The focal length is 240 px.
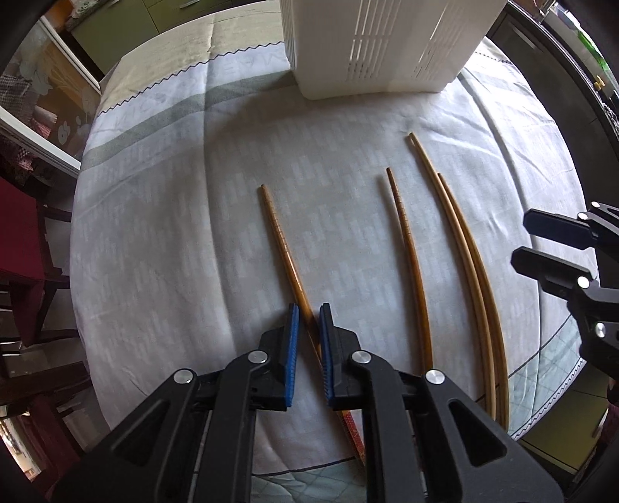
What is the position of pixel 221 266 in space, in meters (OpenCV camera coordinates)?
(-0.050, 0.007, 0.132)

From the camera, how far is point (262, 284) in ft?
0.43

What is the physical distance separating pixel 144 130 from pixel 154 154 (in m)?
0.03

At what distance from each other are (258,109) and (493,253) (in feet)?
0.66

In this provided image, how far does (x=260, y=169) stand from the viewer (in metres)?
0.14

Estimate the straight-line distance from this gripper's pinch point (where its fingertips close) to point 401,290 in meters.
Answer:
0.06

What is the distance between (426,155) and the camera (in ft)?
0.46

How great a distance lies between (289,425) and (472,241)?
0.549 feet

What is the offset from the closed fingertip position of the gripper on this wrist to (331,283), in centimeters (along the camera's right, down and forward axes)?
(1.3, -1.8, 0.1)

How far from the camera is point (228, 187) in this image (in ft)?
0.45

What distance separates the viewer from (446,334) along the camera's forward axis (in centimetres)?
12.7

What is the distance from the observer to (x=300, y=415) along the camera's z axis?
0.12 metres

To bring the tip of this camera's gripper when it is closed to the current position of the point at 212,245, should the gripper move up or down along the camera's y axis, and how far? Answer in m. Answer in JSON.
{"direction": "up", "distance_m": 0.039}

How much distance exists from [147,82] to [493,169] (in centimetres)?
33.6

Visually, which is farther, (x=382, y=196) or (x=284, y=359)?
(x=382, y=196)

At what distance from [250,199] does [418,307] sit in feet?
0.39

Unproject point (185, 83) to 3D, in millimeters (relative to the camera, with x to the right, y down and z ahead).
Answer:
(-110, -153, 152)

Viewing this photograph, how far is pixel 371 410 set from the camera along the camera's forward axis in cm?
5.6

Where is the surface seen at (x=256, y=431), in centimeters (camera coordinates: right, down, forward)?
(-3.3, 11.4, 11.9)

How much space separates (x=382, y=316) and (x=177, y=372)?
108 millimetres

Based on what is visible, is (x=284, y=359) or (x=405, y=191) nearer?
(x=284, y=359)

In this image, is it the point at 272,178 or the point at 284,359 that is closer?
the point at 284,359

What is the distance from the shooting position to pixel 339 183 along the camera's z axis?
139 millimetres

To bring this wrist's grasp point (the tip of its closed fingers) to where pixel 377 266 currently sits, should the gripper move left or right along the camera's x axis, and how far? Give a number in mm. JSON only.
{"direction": "right", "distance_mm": 40}

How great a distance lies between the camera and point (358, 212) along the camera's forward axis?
0.14m
